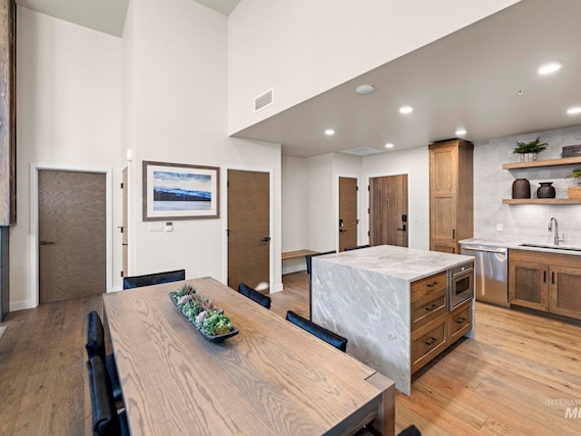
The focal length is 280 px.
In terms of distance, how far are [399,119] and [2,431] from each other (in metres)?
4.51

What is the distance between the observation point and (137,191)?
352cm

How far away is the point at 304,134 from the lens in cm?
427

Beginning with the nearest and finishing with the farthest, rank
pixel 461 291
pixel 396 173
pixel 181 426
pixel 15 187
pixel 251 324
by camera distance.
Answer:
pixel 181 426 < pixel 251 324 < pixel 461 291 < pixel 15 187 < pixel 396 173

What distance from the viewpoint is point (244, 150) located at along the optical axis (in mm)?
4461

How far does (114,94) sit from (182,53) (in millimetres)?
1580

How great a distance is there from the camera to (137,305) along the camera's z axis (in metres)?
1.91

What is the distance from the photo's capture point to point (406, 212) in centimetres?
560

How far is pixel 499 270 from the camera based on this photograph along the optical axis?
3.93 metres

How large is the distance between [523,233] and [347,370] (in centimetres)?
452

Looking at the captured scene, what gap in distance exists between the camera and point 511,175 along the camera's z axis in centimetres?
439

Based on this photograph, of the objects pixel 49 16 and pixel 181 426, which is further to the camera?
pixel 49 16

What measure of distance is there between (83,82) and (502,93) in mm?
5530

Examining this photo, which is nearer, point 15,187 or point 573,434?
point 573,434

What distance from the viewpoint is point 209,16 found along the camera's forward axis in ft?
13.2

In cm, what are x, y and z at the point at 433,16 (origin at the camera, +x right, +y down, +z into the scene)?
(92, -130, 183)

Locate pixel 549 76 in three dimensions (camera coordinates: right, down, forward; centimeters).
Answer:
(215, -117, 234)

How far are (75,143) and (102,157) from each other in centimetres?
39

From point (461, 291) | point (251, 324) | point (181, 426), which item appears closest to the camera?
point (181, 426)

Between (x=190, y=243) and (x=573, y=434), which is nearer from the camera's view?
(x=573, y=434)

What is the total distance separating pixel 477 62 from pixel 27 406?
415cm

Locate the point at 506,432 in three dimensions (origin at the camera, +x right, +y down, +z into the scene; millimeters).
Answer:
(1375, 1362, 1798)

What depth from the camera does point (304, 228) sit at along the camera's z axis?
647 cm
